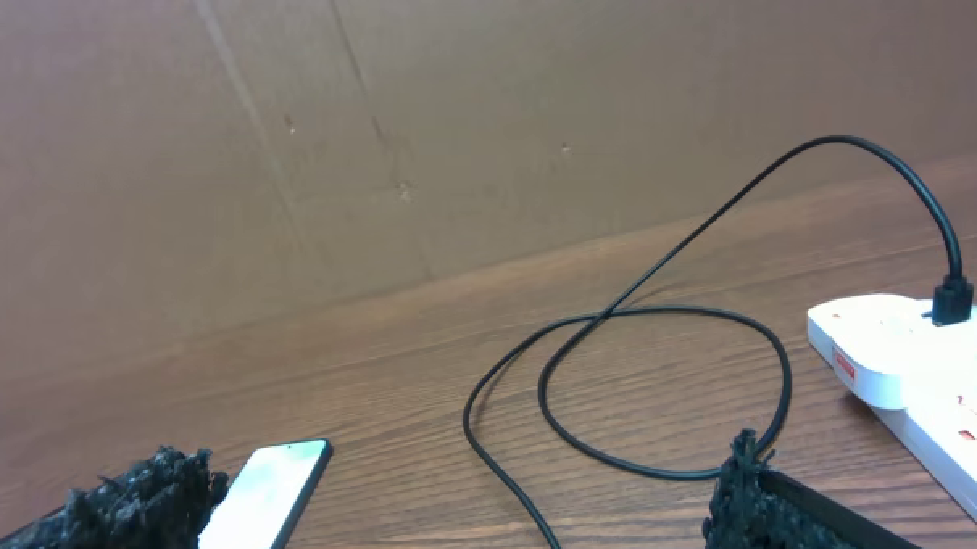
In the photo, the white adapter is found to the right of the gripper.
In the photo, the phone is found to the left of the gripper.
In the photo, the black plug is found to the right of the gripper.
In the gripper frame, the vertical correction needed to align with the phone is 22.9 cm down.
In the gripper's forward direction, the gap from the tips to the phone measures 18.0 cm.
